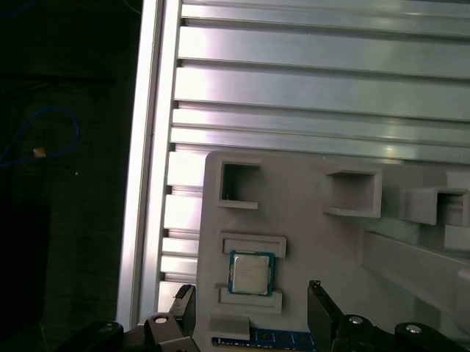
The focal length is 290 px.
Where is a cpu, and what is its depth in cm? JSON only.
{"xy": [250, 272], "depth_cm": 24.3}
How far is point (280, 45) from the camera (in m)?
0.271
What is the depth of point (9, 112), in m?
1.147
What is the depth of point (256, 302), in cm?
24.7
